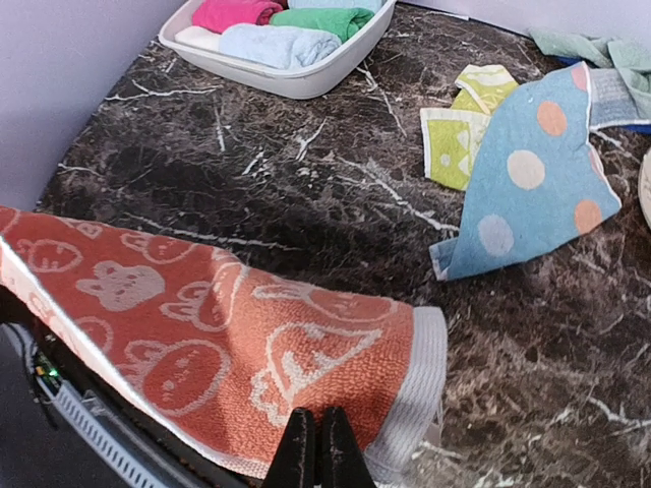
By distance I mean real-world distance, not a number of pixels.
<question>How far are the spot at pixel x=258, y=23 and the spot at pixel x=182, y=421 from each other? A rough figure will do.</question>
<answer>Around 54 cm, point to point.</answer>
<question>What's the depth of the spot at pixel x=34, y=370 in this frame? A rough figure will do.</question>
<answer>Roughly 40 cm.</answer>
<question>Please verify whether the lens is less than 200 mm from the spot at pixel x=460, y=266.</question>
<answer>no</answer>
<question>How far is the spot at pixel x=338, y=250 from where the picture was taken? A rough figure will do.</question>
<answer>37 cm, roughly.</answer>
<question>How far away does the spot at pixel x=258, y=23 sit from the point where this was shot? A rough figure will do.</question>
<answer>46 cm or so.</answer>
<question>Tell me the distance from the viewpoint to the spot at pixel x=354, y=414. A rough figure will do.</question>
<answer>The camera is 9 cm from the spot at pixel x=354, y=414.</answer>
